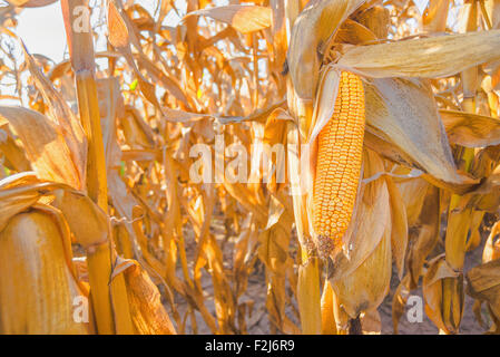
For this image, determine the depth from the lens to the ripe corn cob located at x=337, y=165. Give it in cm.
The camera is 46.9 cm from the ripe corn cob located at x=337, y=165.
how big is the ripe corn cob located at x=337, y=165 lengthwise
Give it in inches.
7.1 in or so.
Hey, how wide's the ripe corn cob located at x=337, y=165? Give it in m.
Around 0.042 m, I'd say.
